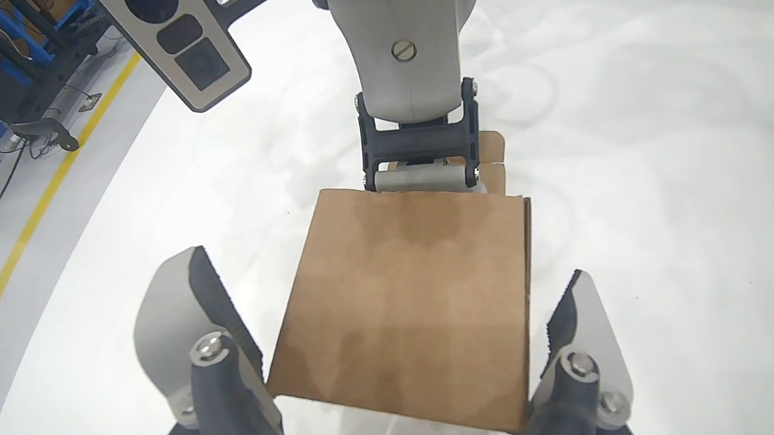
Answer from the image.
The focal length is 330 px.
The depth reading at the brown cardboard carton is 4 inches.
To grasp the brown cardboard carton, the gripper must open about 3 inches.
